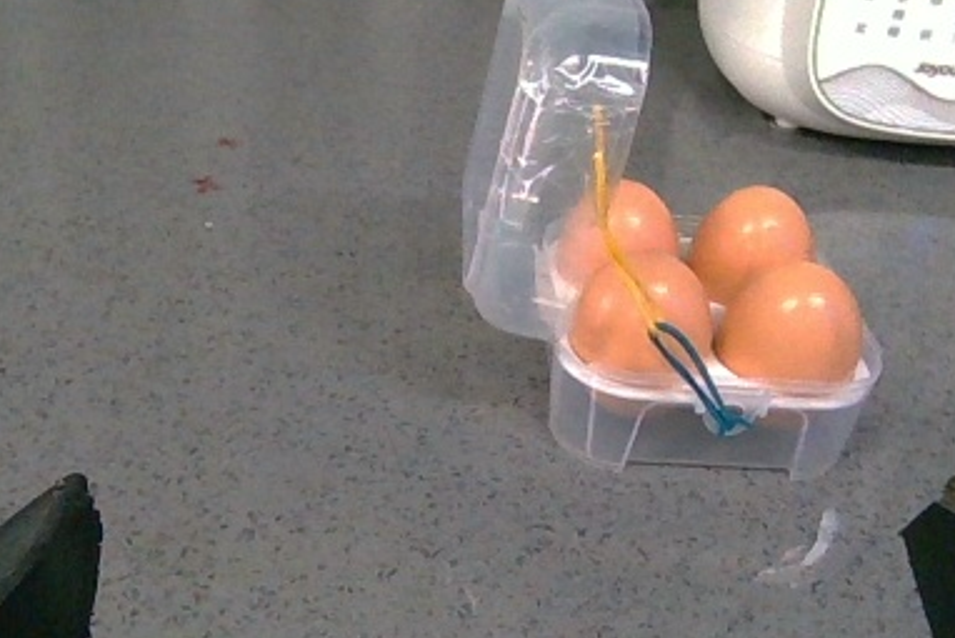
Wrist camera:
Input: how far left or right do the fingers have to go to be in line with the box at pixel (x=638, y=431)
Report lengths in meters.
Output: Roughly 0.058 m right.
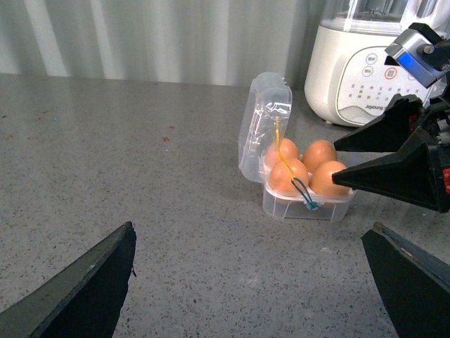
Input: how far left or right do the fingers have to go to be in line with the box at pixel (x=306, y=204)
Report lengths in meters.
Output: Roughly 0.077 m right.
